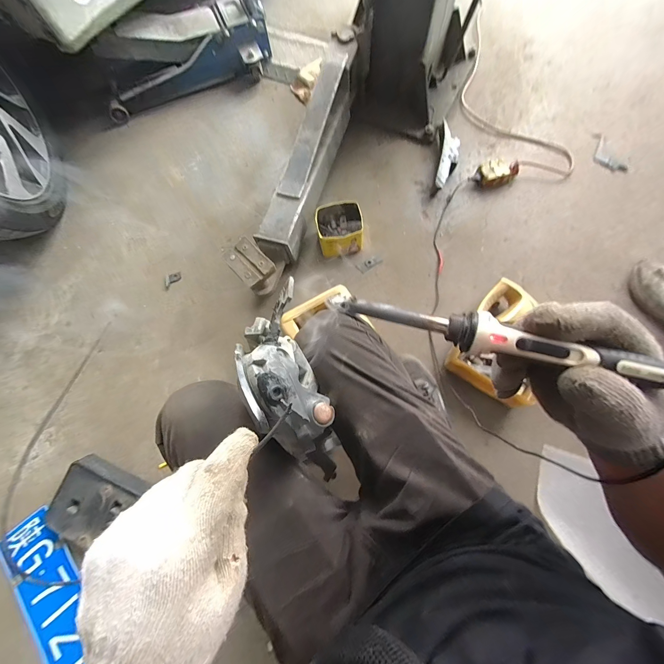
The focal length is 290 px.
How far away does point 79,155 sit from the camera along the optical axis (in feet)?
3.617

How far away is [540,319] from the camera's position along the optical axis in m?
0.178

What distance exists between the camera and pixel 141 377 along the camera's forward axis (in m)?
0.823

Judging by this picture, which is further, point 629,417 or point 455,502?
point 455,502

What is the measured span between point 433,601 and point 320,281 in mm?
766

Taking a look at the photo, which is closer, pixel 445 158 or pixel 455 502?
pixel 455 502

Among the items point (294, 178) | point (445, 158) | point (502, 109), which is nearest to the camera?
point (294, 178)

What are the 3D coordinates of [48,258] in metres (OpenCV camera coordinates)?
(-0.955, -0.249, 0.982)

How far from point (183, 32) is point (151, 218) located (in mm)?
753

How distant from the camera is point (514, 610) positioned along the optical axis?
25.0 cm

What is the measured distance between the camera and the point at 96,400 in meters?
0.822

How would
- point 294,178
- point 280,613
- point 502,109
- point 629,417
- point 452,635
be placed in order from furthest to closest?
point 502,109 → point 294,178 → point 280,613 → point 452,635 → point 629,417

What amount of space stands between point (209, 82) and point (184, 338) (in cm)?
107.8

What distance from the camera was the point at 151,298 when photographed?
2.960 ft

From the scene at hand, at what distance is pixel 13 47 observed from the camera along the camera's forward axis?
0.899 m

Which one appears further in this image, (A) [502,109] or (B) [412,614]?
(A) [502,109]

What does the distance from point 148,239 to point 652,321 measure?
1544mm

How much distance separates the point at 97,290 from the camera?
3.021 feet

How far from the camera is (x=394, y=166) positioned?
101.4 centimetres

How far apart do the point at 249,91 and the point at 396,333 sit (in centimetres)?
115.7

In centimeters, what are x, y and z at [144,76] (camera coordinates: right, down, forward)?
(-69.8, -95.2, 108.5)

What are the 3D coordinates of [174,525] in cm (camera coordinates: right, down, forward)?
(-8.4, 10.3, 15.5)

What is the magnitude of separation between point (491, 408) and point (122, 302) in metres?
1.103
